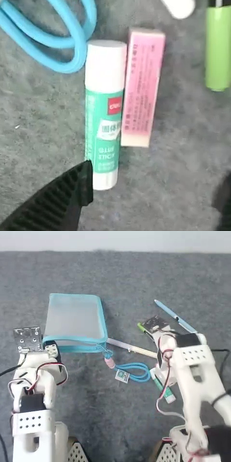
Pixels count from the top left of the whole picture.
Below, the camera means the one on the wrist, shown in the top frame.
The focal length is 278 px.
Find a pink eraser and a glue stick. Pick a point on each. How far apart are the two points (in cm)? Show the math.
Pink eraser: pixel (142, 87), depth ≈ 13.9 cm
Glue stick: pixel (104, 111), depth ≈ 14.1 cm
Difference in the image plane ≈ 2.3 cm
Depth difference = 14.1 - 13.9 = 0.2 cm
Distance = √(difference in the image plane² + depth difference²) = √(2.3² + 0.2²) = 2.3 cm
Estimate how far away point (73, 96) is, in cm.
15.7
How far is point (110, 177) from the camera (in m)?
0.160
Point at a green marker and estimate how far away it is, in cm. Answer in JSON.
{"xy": [223, 47], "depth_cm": 13.4}
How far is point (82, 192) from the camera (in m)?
0.121
